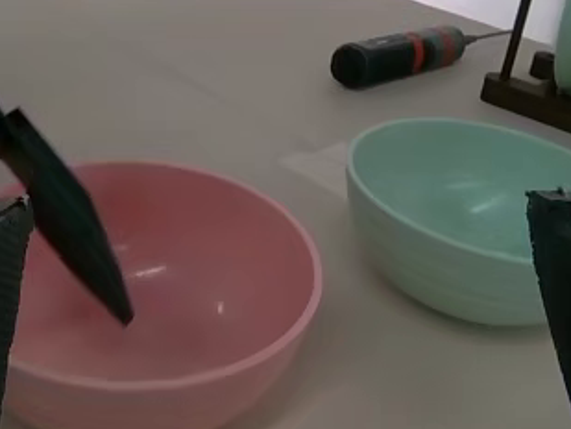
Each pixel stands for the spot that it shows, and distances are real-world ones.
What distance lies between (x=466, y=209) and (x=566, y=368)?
0.973 feet

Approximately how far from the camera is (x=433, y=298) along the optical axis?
309 millimetres

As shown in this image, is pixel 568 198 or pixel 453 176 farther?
pixel 453 176

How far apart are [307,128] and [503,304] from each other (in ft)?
0.761

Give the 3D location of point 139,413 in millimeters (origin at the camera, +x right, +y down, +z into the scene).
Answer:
(-41, 56, 208)

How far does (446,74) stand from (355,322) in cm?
37.1

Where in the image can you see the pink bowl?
(169, 324)

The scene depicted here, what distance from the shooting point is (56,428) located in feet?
0.712

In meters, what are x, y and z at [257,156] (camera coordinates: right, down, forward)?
(-0.017, -0.036, 0.445)

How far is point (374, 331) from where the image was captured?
31.9cm

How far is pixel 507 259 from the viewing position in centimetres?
27.9

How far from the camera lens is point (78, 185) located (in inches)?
8.91

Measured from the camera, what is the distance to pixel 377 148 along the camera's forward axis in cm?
35.6

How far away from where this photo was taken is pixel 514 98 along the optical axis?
56.3 cm

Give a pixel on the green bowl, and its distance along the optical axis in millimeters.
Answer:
(466, 224), 379 millimeters

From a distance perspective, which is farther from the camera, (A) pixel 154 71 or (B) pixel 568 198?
(A) pixel 154 71

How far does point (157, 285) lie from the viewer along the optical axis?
0.296 m

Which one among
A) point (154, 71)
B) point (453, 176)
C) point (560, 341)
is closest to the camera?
point (560, 341)

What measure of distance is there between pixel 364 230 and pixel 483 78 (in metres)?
0.366
